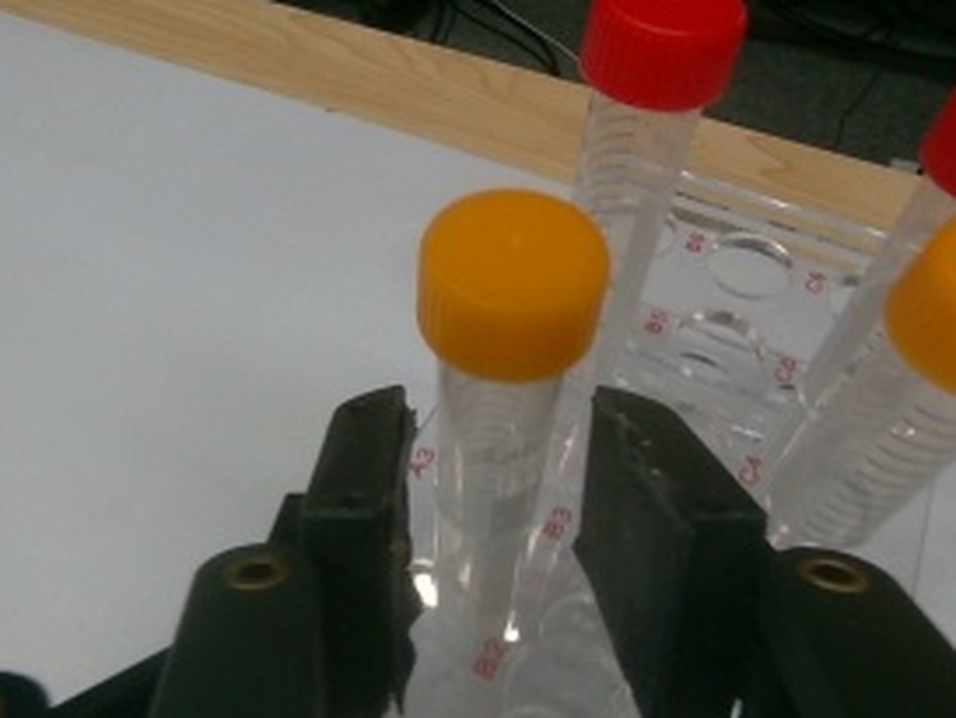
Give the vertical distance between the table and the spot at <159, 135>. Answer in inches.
0.0
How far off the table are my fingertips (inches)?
3.3
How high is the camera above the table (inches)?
7.0
